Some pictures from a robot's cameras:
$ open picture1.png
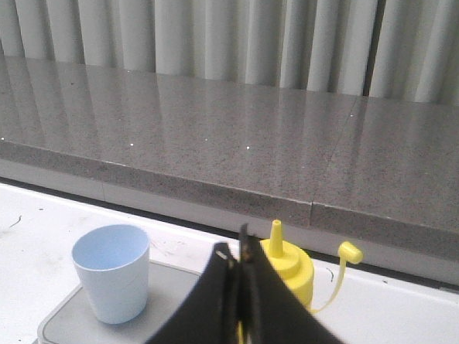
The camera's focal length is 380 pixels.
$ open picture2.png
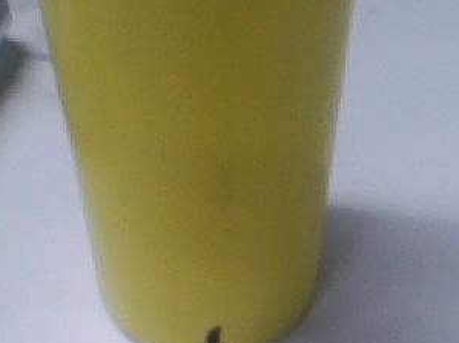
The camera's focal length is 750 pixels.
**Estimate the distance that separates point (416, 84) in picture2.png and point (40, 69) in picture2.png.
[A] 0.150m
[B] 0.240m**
[A] 0.150m

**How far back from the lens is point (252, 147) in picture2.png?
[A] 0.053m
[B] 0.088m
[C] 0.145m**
[C] 0.145m

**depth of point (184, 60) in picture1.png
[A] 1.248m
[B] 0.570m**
[A] 1.248m

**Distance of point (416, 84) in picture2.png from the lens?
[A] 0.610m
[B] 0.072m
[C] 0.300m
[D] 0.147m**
[C] 0.300m

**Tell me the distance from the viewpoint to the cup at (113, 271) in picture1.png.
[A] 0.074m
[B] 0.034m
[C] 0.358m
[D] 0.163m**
[C] 0.358m

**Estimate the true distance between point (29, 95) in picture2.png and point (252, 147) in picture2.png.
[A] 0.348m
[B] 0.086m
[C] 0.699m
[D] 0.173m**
[D] 0.173m

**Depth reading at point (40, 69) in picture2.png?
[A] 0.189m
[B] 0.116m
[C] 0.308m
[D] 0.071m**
[C] 0.308m

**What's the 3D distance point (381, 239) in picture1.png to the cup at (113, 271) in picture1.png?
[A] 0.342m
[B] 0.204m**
[A] 0.342m

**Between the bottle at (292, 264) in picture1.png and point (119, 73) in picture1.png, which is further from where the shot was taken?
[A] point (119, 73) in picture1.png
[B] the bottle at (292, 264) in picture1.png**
[A] point (119, 73) in picture1.png

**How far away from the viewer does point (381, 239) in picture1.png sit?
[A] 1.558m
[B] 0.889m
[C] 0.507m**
[C] 0.507m

